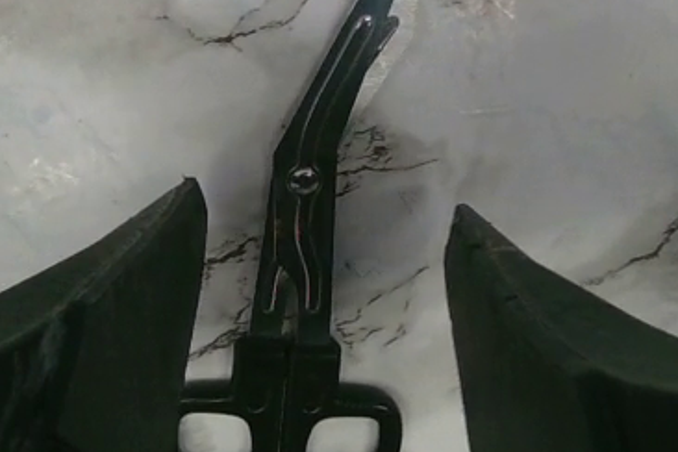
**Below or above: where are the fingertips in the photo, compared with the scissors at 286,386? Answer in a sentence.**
In the photo, the fingertips are above the scissors at 286,386.

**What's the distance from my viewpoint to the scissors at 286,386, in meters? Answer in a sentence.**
The scissors at 286,386 sit about 0.178 m away.

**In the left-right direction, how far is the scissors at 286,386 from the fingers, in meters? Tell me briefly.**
Probably 0.008 m left.

